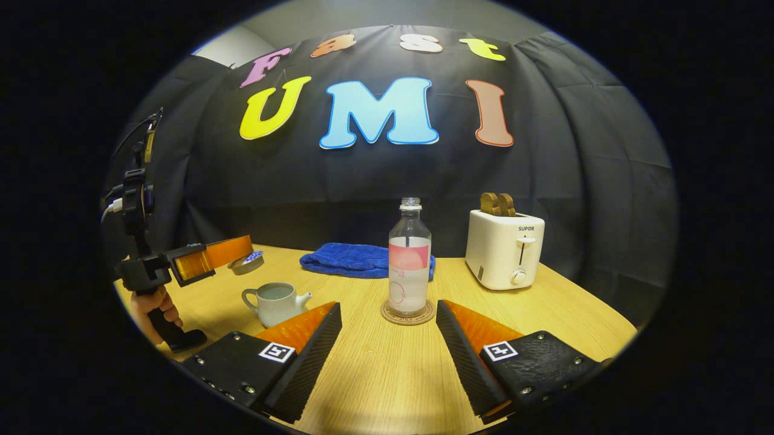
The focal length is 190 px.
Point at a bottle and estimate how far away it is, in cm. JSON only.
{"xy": [409, 234], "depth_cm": 22.6}
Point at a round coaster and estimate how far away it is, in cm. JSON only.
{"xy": [415, 321], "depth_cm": 23.6}
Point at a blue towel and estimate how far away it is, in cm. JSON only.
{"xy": [340, 258], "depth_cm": 41.9}
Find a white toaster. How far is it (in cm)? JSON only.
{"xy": [504, 236], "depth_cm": 28.2}
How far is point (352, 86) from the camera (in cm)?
47.0
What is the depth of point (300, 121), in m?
0.492
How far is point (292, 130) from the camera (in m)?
0.497
